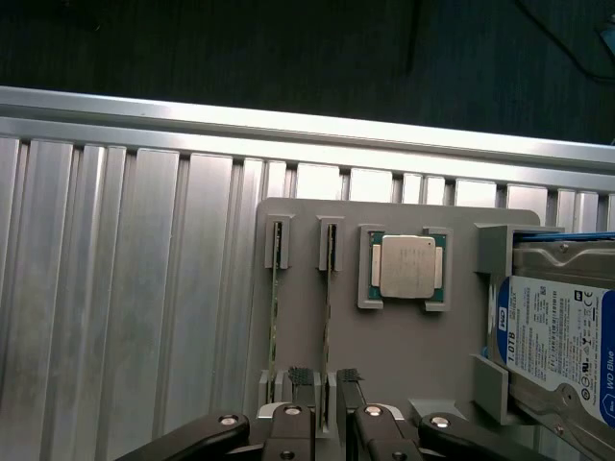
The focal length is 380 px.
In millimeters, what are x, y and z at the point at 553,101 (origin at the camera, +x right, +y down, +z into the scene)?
(779, -421, 1178)

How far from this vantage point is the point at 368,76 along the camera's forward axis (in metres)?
1.152

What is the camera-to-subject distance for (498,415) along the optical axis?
23.8cm

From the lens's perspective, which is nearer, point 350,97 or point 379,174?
point 379,174

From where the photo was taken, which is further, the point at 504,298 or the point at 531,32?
the point at 531,32

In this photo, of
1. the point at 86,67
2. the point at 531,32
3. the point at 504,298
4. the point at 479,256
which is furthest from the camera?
the point at 531,32

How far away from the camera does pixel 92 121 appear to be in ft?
0.919

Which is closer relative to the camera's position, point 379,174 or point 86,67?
point 379,174

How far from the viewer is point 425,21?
117.1 cm

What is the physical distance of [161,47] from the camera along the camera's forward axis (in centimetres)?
112.9

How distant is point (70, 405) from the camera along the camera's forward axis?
10.69 inches

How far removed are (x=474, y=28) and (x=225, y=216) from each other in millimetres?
1249

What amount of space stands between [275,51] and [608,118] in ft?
3.514

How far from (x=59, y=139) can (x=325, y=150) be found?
0.648ft

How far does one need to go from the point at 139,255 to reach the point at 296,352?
5.29 inches

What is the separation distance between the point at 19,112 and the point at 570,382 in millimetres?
392

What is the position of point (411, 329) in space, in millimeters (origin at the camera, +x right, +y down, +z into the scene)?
(76, 68, 272)

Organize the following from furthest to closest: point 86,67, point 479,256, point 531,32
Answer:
1. point 531,32
2. point 86,67
3. point 479,256

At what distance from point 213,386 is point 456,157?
250 millimetres

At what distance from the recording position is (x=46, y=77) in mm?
1108

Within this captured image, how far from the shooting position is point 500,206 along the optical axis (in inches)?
11.36

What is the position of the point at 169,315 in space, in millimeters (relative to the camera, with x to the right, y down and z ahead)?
(-100, 59, 276)

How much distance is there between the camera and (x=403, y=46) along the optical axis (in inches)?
45.79
